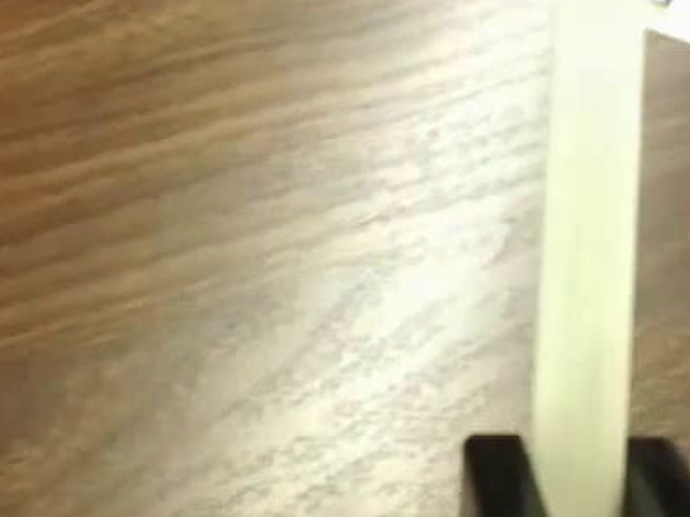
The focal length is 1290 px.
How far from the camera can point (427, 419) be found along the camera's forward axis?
0.27 metres

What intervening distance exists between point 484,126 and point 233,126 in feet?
0.19

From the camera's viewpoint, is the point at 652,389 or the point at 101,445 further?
the point at 652,389

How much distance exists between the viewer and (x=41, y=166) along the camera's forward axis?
0.28 meters

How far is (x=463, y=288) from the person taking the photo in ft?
0.93

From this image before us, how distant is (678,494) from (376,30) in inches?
7.32

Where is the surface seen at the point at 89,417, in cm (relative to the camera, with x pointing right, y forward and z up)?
(-5.1, 25.8, -3.2)

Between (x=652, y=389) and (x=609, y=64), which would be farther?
(x=652, y=389)

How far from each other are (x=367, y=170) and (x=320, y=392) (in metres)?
0.06

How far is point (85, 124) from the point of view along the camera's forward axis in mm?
290

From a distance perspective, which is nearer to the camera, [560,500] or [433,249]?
[560,500]

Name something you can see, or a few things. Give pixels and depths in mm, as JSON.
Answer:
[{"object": "white spoon", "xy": [592, 205], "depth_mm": 155}]

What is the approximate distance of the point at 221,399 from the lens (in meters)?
0.26

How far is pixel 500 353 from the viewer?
0.909 feet

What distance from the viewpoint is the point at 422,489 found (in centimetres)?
26.0

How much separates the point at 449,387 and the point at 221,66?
0.302 feet

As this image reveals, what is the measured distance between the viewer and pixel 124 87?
29.6 centimetres

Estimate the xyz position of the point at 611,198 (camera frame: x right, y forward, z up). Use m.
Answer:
(0.032, 0.155, 0.007)
